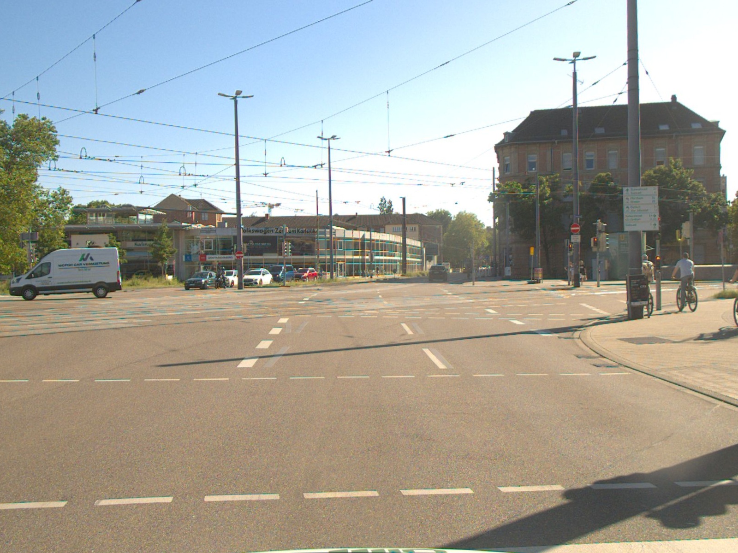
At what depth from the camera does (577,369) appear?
39.4 feet

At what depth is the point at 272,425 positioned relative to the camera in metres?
7.50

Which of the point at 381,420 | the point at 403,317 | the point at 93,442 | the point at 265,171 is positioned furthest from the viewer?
the point at 265,171

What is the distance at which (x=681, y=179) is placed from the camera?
257 ft

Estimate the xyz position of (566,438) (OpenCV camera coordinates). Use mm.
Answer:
(1824, 1433, 6954)

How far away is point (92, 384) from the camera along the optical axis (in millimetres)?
10220

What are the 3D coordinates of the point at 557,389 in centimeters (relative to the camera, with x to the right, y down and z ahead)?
(250, 144, 1000)

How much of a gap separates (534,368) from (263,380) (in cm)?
442

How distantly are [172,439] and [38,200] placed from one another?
242 feet

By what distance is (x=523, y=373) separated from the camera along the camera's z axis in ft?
38.1

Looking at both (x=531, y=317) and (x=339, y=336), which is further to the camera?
(x=531, y=317)

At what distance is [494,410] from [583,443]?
5.28ft

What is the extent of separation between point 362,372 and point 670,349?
21.5 ft

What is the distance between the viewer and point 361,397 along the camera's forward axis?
924 cm

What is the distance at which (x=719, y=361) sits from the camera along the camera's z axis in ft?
41.2

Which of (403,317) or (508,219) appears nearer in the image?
(403,317)

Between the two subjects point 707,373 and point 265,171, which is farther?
point 265,171

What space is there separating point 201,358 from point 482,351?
5.35 meters

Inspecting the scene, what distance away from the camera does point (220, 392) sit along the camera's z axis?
955cm

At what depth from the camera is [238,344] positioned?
15.6 m

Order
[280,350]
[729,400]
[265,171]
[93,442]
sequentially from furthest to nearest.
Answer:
1. [265,171]
2. [280,350]
3. [729,400]
4. [93,442]

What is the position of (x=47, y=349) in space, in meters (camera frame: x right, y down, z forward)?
(-6.28, 1.36, 14.41)

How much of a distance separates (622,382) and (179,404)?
6.21m
